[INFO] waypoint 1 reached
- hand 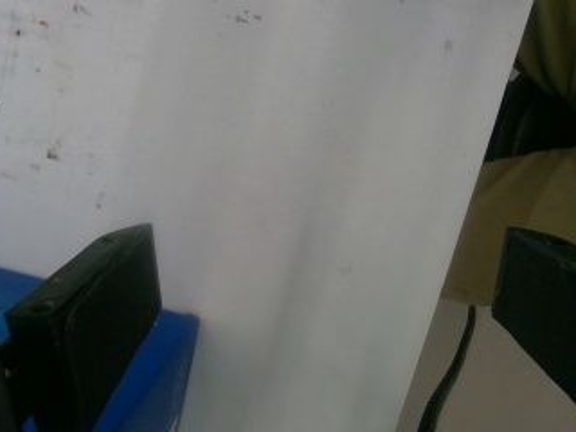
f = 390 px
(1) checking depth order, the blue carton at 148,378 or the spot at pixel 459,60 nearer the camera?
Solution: the blue carton at 148,378
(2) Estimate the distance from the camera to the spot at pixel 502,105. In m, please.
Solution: about 0.481 meters
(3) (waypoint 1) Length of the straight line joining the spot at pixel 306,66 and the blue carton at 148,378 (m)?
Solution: about 0.190 meters
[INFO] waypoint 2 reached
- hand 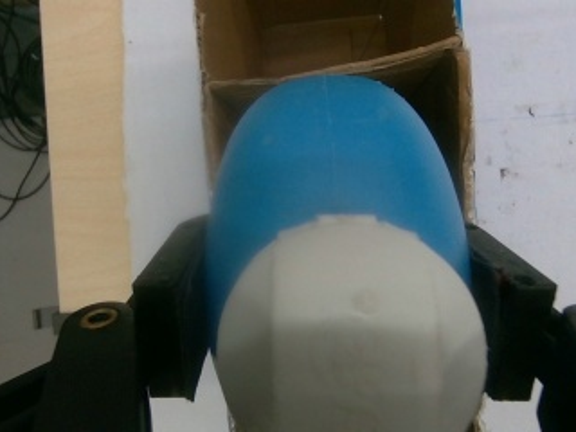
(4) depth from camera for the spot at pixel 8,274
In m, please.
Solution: about 1.132 meters
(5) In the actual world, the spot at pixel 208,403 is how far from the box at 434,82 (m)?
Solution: about 0.305 meters
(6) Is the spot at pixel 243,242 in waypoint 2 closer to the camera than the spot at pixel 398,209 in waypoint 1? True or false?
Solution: true
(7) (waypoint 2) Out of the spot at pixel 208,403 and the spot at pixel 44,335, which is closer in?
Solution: the spot at pixel 208,403
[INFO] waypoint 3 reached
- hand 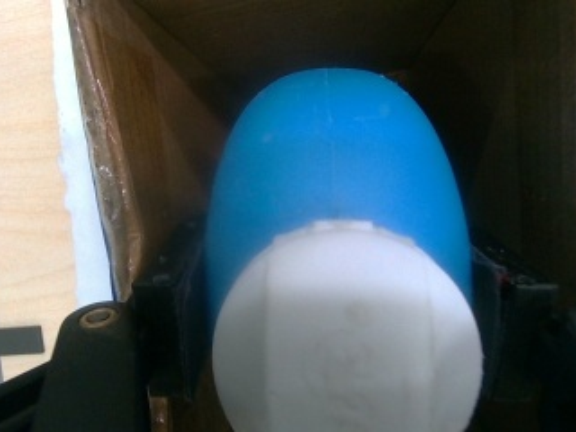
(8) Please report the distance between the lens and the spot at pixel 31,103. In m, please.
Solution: about 0.277 meters
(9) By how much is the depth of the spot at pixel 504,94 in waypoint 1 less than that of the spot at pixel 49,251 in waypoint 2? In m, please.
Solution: 0.629 meters
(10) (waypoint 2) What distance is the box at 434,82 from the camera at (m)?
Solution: about 0.160 meters
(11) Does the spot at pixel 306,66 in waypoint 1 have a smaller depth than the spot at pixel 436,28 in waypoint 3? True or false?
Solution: false
